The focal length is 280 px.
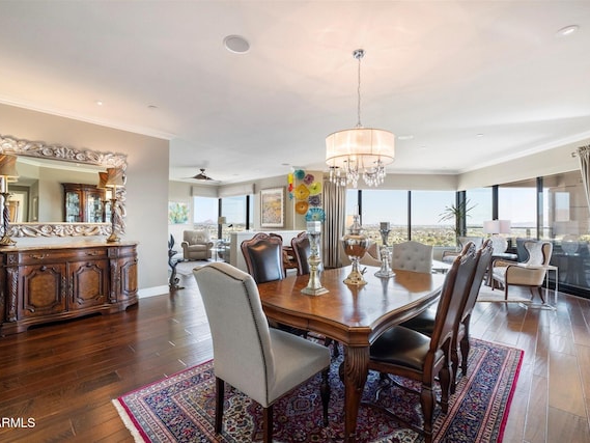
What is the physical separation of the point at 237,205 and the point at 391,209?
4976 millimetres

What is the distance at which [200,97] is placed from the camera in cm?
308

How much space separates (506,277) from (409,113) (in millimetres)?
2794

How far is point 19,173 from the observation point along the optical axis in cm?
330

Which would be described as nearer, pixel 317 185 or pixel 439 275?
pixel 439 275

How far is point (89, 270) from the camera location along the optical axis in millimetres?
3438

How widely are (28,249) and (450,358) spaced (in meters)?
4.08

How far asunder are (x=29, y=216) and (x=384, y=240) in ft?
13.6

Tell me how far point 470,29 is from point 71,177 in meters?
4.59

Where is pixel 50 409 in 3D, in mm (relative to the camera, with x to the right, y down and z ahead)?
(-1566, 1199, 1786)

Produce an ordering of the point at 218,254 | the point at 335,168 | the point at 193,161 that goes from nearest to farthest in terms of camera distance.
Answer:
1. the point at 335,168
2. the point at 193,161
3. the point at 218,254

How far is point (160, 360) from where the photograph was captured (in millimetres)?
2457

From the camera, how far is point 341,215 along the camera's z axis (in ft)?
23.9

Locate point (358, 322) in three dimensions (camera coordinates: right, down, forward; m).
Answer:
(0.31, 0.50, 1.41)

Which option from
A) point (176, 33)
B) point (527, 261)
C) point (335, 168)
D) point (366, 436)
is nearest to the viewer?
point (366, 436)

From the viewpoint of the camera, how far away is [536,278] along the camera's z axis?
3.97 meters

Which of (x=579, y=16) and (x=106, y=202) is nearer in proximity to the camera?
(x=579, y=16)

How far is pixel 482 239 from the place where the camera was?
6076 mm

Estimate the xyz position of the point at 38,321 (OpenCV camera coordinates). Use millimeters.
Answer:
(-2817, 1093, 3069)

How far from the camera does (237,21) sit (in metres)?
1.90

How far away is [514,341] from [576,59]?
2643 mm

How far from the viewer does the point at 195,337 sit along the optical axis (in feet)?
9.69

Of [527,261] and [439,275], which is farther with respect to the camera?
[527,261]
